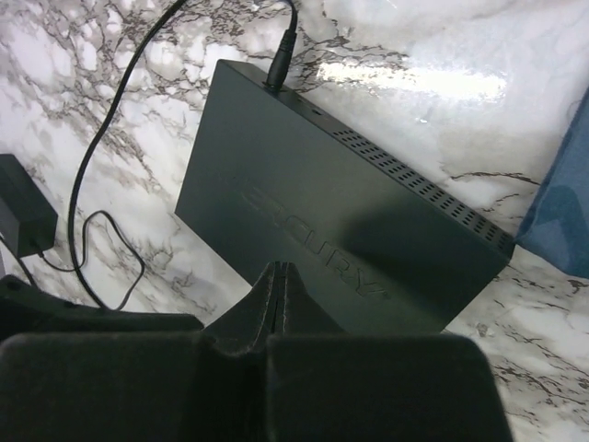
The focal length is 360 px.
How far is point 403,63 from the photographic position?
154 mm

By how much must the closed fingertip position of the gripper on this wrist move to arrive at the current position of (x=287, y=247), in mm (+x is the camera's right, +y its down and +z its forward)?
(1, -7, 35)

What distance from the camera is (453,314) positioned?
144 millimetres

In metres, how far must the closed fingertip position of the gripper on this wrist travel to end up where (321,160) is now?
0.051

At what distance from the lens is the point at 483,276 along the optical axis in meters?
0.133

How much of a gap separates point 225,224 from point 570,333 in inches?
6.64

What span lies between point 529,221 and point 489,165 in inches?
1.08

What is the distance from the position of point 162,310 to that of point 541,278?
28.3 centimetres

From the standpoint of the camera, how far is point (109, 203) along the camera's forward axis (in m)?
0.319

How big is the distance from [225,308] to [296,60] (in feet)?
0.576

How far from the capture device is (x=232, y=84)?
176 mm

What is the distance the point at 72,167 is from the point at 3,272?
0.346 m

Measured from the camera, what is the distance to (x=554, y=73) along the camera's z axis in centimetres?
12.7

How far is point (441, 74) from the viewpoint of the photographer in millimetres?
147

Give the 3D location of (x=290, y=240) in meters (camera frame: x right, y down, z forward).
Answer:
(-0.003, 0.009, 0.182)

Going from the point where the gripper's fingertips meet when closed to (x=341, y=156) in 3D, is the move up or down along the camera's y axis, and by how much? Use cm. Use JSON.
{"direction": "up", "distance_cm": 4.8}

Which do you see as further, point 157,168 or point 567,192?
point 157,168

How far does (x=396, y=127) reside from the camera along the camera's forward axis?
0.534ft

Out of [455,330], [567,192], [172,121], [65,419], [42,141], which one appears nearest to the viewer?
[65,419]

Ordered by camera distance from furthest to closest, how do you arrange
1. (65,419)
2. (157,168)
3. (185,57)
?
(157,168) > (185,57) > (65,419)

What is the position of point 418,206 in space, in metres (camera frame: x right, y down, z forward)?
(0.047, -0.006, 0.140)

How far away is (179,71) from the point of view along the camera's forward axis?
22.9 cm

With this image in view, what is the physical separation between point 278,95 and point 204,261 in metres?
0.142

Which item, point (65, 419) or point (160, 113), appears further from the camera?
point (160, 113)

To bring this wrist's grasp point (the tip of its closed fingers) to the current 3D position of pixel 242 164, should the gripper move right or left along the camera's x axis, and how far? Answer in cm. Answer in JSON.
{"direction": "left", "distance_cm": 2.2}

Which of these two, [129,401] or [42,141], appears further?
[42,141]

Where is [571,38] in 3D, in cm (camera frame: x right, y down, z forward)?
(9.3, -6.3, 12.2)
